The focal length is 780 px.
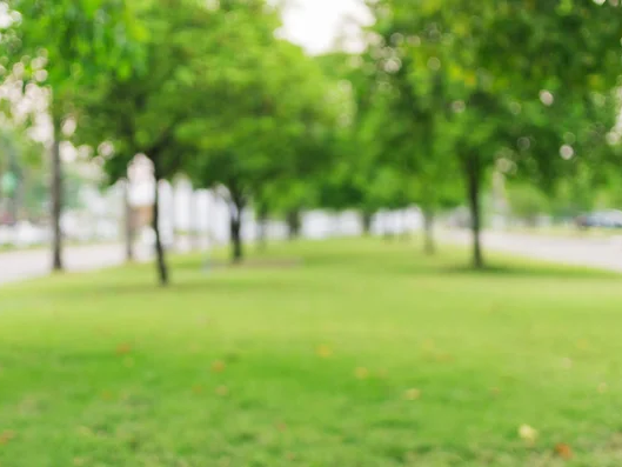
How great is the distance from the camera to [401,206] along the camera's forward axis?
49.9 meters

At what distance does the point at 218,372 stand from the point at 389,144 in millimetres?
17131

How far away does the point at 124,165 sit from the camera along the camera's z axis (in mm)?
18178

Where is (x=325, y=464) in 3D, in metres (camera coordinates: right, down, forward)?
(0.08, 1.37, 4.63)

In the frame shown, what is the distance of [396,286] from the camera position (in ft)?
59.6

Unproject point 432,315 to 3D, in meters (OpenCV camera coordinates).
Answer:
(1.87, 1.27, 12.03)

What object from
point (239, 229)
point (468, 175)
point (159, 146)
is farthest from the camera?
point (239, 229)

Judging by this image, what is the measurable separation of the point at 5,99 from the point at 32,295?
7.47 m

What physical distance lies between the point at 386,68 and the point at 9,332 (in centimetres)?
1457

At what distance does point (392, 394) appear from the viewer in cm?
636

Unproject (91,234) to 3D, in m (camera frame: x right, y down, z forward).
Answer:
(-20.54, 0.11, 72.83)

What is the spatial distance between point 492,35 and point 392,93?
14.6 m

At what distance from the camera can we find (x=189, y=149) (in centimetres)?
1871

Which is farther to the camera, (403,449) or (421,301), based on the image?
(421,301)

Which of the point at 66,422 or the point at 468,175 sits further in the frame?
the point at 468,175

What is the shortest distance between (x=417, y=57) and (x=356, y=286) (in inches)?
447

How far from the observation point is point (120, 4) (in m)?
5.38

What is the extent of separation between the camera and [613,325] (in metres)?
10.8

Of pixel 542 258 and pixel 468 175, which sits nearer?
pixel 468 175

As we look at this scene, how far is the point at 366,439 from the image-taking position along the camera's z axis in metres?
5.10

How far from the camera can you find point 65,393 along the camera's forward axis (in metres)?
6.36

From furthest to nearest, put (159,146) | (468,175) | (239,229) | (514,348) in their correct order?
(239,229), (468,175), (159,146), (514,348)

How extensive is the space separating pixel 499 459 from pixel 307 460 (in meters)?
1.16
